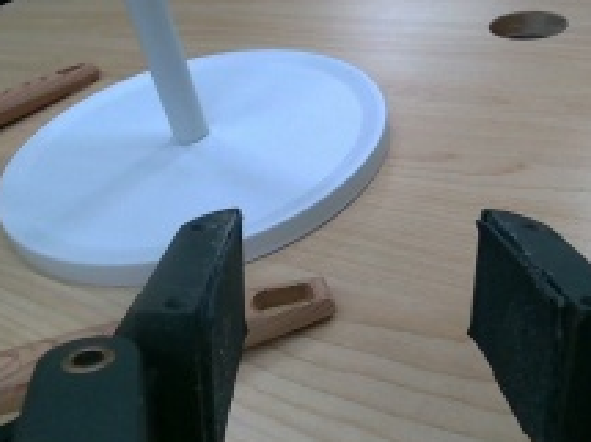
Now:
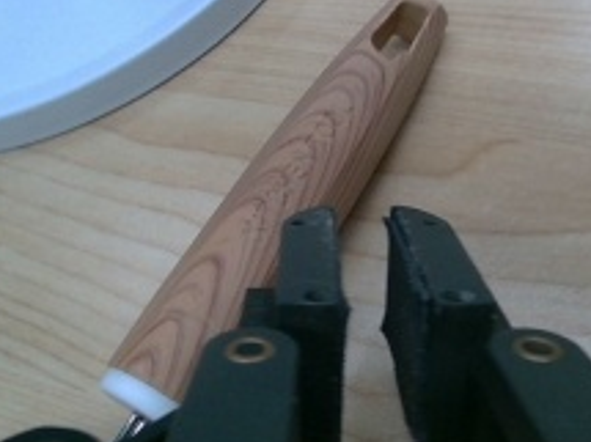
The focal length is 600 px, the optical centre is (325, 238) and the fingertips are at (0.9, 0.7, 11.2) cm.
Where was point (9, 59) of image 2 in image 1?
[155, 224]
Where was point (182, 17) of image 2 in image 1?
[287, 214]
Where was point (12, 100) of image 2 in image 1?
[156, 251]
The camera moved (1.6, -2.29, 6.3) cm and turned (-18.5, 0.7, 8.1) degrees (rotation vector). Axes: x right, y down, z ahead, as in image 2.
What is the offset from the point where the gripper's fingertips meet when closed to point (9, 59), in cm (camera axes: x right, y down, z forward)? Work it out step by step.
Same point in image 1: (155, 224)
Lens distortion: small
Without the rotation = (155, 224) rotated by (18.5, -0.7, -8.1) degrees = (123, 49)
Disparity in x = 123 − 9 = 114 px
Pixels from centre = 123 − 325 = -202 px
Depth = (focal length × move right − pixels from centre × move ahead) ÷ disparity = (600 × 1.6 − (-202) × 6.3) ÷ 114 = (960 − (-1272.6)) ÷ 114 = 2232.6 ÷ 114 = 19.6 cm
Right of the camera = (x − centre x) × depth ÷ focal length = (9 − 325) × 19.6 ÷ 600 = -10.3 cm
Down from the camera = (y − centre y) × depth ÷ focal length = (59 − 238) × 19.6 ÷ 600 = -5.8 cm
Offset = (right, down, depth) − fingertips = (-10.3, -5.8, 19.6) − (0.9, 0.7, 11.2) = (-11.2, -6.5, 8.4) cm
Is that point where the fingertips would close? no
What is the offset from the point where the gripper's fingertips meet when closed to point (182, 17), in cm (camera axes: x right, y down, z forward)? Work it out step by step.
Same point in image 1: (287, 214)
Lens distortion: small
Without the rotation = (287, 214) rotated by (18.5, -0.7, -8.1) degrees = (259, 18)
Disparity in x = 259 − 182 = 77 px
Pixels from centre = 259 − 325 = -66 px
Depth = (focal length × move right − pixels from centre × move ahead) ÷ disparity = (600 × 1.6 − (-66) × 6.3) ÷ 77 = (960 − (-415.8)) ÷ 77 = 1375.8 ÷ 77 = 17.9 cm
Right of the camera = (x − centre x) × depth ÷ focal length = (182 − 325) × 17.9 ÷ 600 = -4.3 cm
Down from the camera = (y − centre y) × depth ÷ focal length = (17 − 238) × 17.9 ÷ 600 = -6.6 cm
Offset = (right, down, depth) − fingertips = (-4.3, -6.6, 17.9) − (0.9, 0.7, 11.2) = (-5.2, -7.3, 6.7) cm
Is that point where the fingertips would close? no
